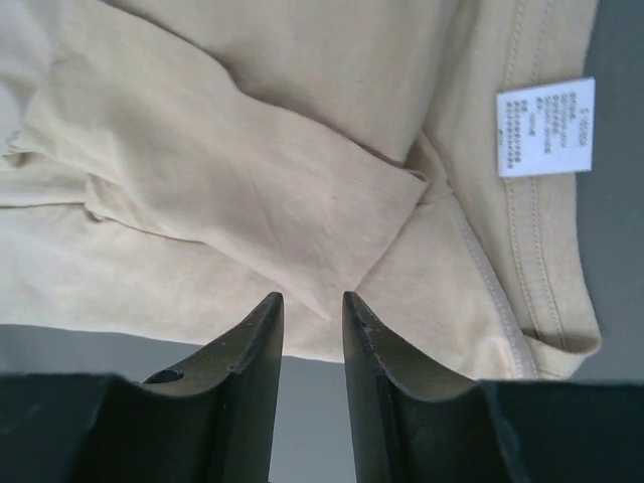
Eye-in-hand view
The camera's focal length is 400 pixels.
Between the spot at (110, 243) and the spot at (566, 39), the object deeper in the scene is the spot at (110, 243).
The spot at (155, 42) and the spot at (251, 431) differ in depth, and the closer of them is the spot at (251, 431).
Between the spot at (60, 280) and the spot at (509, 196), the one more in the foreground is the spot at (509, 196).
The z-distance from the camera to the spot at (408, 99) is 15cm.
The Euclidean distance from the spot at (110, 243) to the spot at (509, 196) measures 24cm.
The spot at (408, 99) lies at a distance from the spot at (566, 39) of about 5cm.
